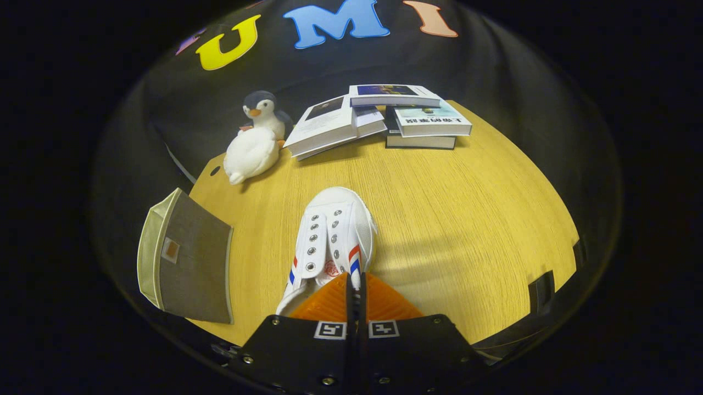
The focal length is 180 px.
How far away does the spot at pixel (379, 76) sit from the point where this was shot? about 0.529 m
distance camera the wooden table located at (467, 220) about 0.263 m
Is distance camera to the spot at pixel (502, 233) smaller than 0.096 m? nope
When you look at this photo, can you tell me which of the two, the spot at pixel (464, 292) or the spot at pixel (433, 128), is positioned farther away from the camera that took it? the spot at pixel (433, 128)
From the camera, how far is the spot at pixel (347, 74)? about 0.519 m
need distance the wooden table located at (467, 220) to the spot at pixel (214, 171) about 0.825 m
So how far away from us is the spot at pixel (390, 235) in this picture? about 0.280 m
